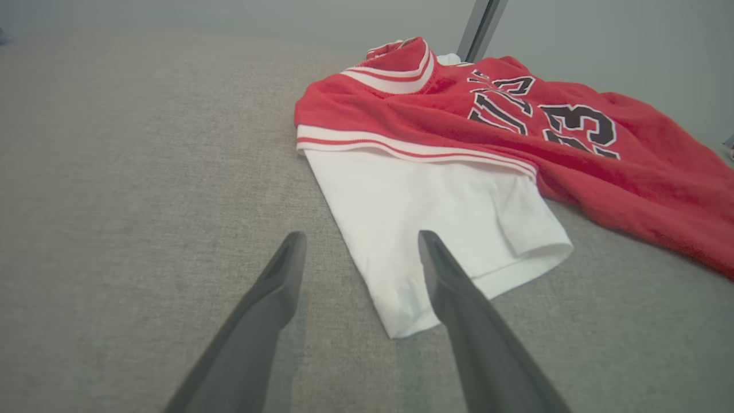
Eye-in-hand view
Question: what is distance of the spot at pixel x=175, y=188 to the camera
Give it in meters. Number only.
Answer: 0.153

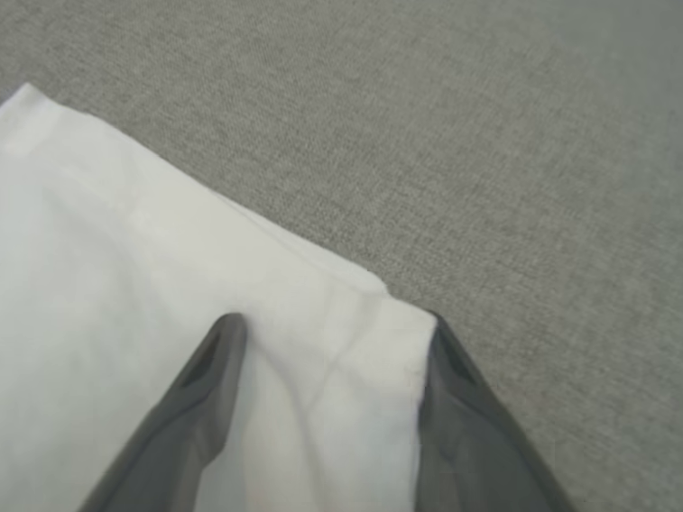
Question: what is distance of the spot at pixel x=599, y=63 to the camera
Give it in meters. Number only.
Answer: 0.135

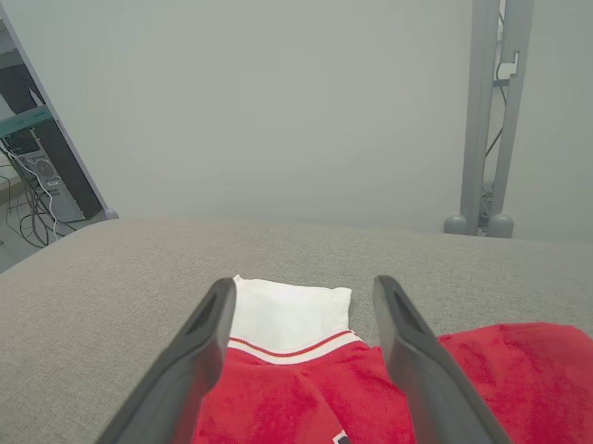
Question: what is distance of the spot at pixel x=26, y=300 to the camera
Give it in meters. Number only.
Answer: 0.408

